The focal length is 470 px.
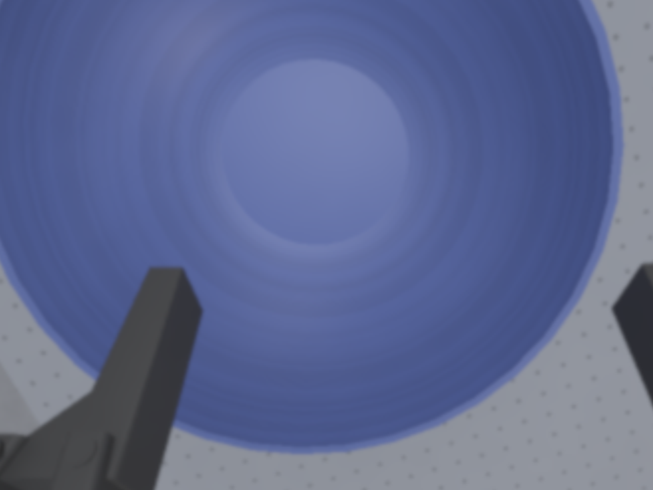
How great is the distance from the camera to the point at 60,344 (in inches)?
6.25

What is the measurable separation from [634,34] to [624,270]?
4.09 inches

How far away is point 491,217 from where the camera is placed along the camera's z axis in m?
0.180

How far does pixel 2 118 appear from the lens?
14.3 centimetres

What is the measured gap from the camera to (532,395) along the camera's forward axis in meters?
0.236

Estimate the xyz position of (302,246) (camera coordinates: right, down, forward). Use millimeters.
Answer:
(-10, 0, 210)

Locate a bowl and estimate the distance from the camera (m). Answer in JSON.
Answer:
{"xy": [298, 127], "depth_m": 0.193}

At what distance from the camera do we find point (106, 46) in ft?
0.518

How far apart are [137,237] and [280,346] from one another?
2.78 inches

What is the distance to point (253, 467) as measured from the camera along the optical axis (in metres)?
0.255

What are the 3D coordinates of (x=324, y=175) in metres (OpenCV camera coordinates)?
(0.000, -0.030, 0.199)

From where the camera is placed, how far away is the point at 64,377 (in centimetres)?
24.1

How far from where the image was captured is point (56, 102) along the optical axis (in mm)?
155
